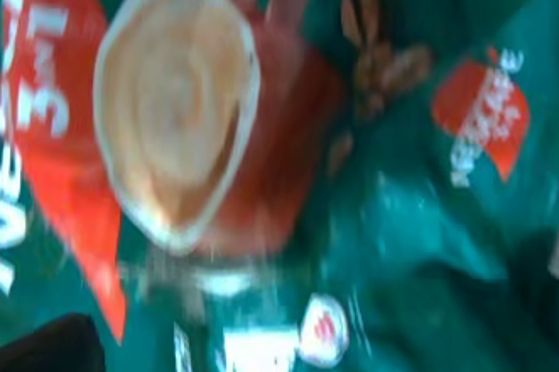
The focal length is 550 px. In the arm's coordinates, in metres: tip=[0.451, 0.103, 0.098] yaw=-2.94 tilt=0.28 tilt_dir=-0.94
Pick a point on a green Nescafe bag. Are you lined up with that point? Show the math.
Green Nescafe bag: at (318, 288)
Where the gripper would land: (376, 261)
Gap right in the picture ≈ -0.013 m
Gap up in the picture ≈ -0.003 m
Picture right, in the arm's axes = (cos(yaw), sin(yaw)) = (cos(-2.94), sin(-2.94)) = (-0.980, -0.200)
Picture up, in the arm's axes = (-sin(yaw), cos(yaw)) = (0.200, -0.980)
Move = gap right · picture right + gap up · picture up = -0.013 · (-0.980, -0.200) + (-0.003) · (0.200, -0.980) = (0.012, 0.006) m
Target = tip + move = (0.451, 0.103) + (0.012, 0.006) = (0.463, 0.109) m
Length of the move = √(0.012² + 0.006²) = 0.013 m
Lined up (within 0.02 m)? 0.013 < 0.02, so yes
